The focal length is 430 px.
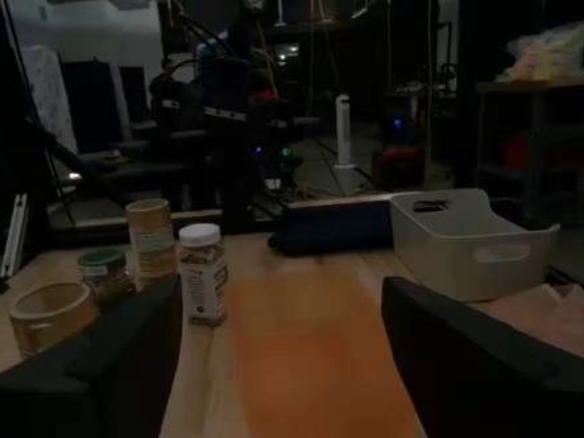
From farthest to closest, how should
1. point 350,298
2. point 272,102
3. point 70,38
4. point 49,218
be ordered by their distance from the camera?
point 70,38 > point 49,218 > point 272,102 > point 350,298

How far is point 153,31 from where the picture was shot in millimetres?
4995

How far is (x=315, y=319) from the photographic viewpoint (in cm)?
47.5

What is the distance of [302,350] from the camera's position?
422 mm

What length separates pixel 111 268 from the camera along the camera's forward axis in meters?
0.388

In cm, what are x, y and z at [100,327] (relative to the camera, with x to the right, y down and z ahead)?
(-3.4, 1.9, 7.3)

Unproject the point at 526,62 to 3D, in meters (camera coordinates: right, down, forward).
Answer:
(1.425, -0.956, 2.760)

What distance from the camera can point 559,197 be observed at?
3.262m

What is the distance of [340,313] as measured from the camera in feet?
1.595

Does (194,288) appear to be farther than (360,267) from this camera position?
No

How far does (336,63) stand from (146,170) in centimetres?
456.2

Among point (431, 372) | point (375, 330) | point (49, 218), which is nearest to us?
point (431, 372)

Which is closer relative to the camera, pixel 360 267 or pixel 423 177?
pixel 360 267

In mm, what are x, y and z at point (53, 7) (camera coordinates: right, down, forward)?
(-2743, -2436, 4649)

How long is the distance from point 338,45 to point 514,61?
2.540m

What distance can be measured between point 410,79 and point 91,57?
3.758 m

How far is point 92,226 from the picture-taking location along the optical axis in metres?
0.792

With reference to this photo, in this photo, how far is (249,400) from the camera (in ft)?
1.169

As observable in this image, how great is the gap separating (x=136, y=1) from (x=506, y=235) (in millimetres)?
5506

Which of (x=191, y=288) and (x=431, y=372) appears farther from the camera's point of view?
(x=191, y=288)

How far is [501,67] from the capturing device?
10.332ft

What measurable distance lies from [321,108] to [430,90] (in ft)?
4.162

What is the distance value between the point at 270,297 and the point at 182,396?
0.188 meters
